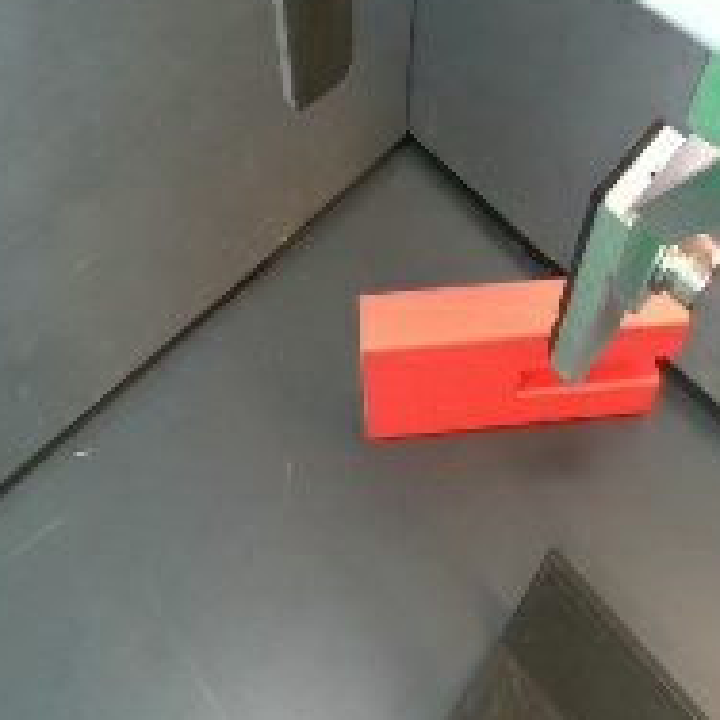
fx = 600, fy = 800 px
Question: Tell me the distance between the camera and the point at x=212, y=105.
A: 33.9 centimetres
B: 58.6 centimetres
C: 19.6 centimetres
Answer: A

Question: Tell me how far into the scene the point at x=522, y=404 sits, measured from the camera.
A: 19.4 centimetres
B: 29.8 centimetres
Answer: B

Question: distance camera the point at x=63, y=216
A: 8.4 centimetres
B: 30.9 centimetres
C: 16.2 centimetres
D: 4.4 centimetres
Answer: B

Question: Find the distance between the point at x=373, y=9 and the camera.
A: 104.8 centimetres
B: 53.4 centimetres
C: 38.1 centimetres
D: 74.8 centimetres
Answer: C

Question: Can you tell how far the point at x=668, y=450 is from the camera?
A: 116.9 centimetres
B: 30.5 centimetres
C: 229.1 centimetres
D: 59.7 centimetres
Answer: B

Question: Depth-wise, which is further back, the point at x=645, y=672 or the point at x=128, y=603?
A: the point at x=128, y=603
B: the point at x=645, y=672
Answer: A

